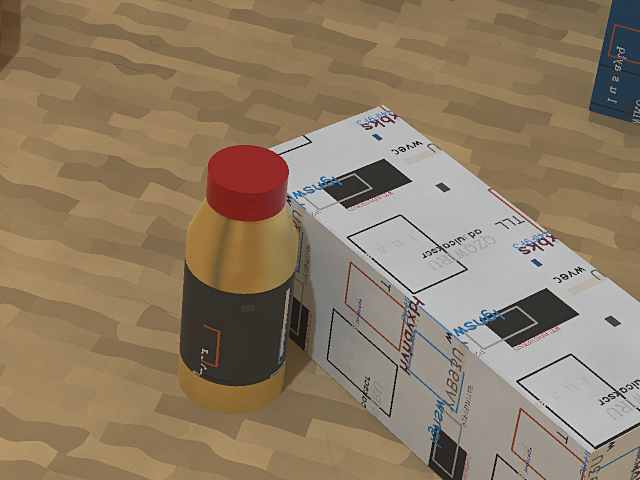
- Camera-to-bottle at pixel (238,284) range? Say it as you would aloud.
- seventy-one centimetres
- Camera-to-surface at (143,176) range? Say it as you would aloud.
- eighty-six centimetres
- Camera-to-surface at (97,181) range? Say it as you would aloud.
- eighty-six centimetres
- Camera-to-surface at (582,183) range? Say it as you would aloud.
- eighty-nine centimetres
